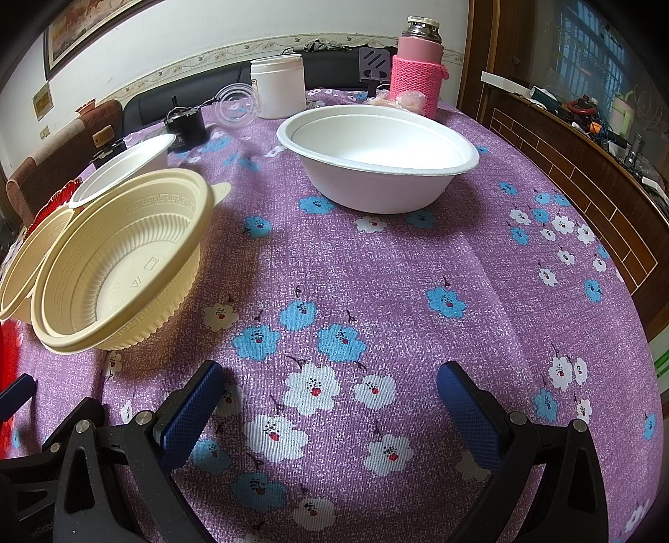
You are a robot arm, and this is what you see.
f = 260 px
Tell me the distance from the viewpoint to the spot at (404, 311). Approx. 13.4 centimetres
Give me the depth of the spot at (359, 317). Approx. 13.2 centimetres
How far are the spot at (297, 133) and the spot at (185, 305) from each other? Approx. 15.4 centimetres
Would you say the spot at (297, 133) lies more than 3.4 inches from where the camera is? Yep
